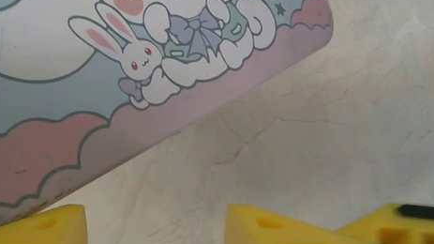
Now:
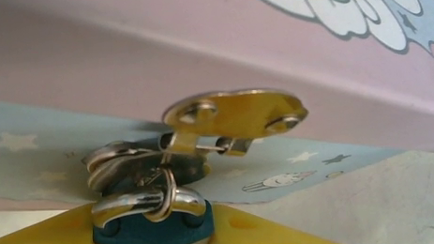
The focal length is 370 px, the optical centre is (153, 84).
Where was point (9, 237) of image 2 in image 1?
on the gripper
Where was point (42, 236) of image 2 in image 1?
on the gripper
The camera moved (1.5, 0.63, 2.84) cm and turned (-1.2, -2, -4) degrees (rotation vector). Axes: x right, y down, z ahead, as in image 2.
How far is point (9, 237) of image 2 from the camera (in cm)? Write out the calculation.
In image 1: it moves with the camera, so can't triangulate
Depth by eye ≈ 7.2 cm
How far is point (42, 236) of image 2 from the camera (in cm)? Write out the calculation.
In image 1: it moves with the camera, so can't triangulate
Depth by eye ≈ 7.3 cm
